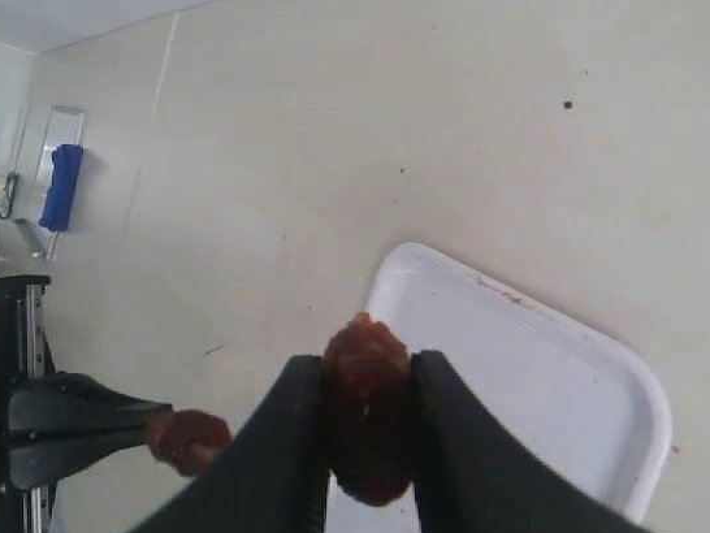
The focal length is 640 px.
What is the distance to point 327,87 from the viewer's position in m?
0.50

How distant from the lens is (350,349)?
0.369 feet

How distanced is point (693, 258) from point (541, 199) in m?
0.08

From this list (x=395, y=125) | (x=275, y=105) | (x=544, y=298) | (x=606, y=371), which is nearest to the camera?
(x=606, y=371)

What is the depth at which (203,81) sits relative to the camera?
0.73 m

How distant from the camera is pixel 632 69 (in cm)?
28.9

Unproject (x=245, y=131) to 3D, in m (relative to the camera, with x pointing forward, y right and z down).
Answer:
(0.613, -0.106, -0.130)

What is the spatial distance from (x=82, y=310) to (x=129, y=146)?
0.26m

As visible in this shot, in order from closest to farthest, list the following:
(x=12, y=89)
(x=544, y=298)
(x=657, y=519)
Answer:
(x=657, y=519), (x=544, y=298), (x=12, y=89)

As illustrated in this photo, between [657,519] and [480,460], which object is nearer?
[480,460]

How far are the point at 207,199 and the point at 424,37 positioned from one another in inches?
13.00

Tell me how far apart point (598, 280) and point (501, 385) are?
0.237 feet

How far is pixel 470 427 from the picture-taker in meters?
0.09

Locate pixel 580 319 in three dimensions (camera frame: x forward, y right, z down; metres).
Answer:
(0.292, 0.101, 0.023)

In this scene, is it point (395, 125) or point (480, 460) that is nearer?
point (480, 460)

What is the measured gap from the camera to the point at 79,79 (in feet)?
4.25

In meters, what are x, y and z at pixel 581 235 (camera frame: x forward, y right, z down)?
(0.297, 0.105, -0.014)

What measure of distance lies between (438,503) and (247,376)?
0.46m

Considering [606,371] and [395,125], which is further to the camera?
[395,125]

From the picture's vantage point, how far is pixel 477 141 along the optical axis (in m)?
0.36

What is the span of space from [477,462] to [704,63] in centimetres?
24.8

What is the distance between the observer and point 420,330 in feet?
1.22

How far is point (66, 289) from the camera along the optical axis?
1.08 m
